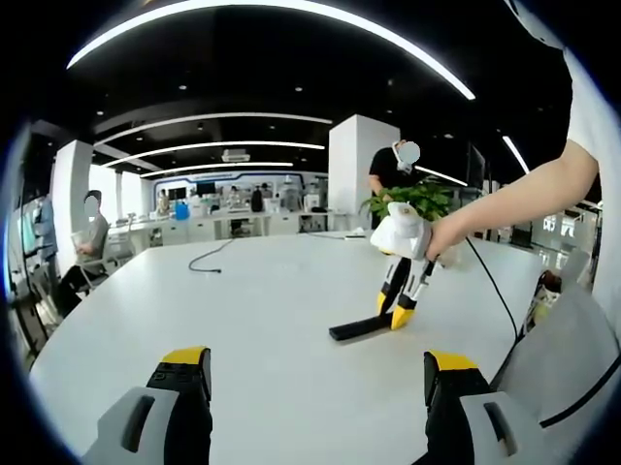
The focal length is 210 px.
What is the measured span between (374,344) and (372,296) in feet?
0.542

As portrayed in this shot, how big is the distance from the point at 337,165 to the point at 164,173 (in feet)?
15.644

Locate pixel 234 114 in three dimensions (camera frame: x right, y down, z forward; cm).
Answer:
(-143.0, -225.2, 260.9)

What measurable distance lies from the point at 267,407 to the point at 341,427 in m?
0.083

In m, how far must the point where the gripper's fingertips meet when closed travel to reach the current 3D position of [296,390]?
0.141

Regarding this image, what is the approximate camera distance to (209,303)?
389 millimetres

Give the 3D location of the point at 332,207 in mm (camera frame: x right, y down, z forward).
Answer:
(200, -789, 3665)

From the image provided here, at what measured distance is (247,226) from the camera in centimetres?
402.9

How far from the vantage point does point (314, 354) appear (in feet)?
0.887

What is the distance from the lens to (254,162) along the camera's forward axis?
15.858 feet

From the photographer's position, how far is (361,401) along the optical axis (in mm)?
185

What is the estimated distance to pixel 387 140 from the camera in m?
2.849

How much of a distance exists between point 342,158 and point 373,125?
80.4 centimetres

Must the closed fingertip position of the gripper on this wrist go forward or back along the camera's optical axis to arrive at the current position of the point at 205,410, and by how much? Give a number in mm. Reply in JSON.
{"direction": "back", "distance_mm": 68}

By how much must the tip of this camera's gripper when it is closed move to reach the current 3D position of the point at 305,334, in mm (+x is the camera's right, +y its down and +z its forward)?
(-24, 85, 191)

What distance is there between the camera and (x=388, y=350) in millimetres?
272

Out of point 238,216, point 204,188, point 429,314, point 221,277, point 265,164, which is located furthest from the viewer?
point 265,164

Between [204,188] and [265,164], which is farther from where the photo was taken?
[265,164]

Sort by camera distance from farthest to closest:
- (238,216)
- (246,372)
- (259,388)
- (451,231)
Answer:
1. (238,216)
2. (451,231)
3. (246,372)
4. (259,388)

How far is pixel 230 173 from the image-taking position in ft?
15.341

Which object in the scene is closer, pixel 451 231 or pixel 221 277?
pixel 451 231

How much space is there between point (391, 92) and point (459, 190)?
162.16 inches

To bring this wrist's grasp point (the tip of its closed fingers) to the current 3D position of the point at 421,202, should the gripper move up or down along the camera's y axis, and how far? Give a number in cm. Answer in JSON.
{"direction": "up", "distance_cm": 23.0}

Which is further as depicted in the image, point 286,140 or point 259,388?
point 286,140

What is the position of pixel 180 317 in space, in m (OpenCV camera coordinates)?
(-0.279, 0.131, 0.324)

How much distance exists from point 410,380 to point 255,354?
0.217 m

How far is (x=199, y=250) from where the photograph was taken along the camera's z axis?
818mm
